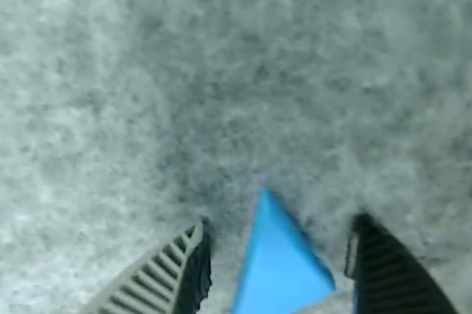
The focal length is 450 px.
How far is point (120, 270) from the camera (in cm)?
12.1
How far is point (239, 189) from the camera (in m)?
0.110
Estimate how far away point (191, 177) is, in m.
0.107
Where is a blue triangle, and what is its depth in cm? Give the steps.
Position in the image: (284, 279)
Edge pixels: (244, 265), (333, 288)
Span in the image = √((333 − 244)² + (288 − 265)²) = 92 px
Actual span ≈ 2.5 cm
Distance from the camera = focal length × actual span / span in the image = 450 × 2.5 / 92 = 12.2 cm
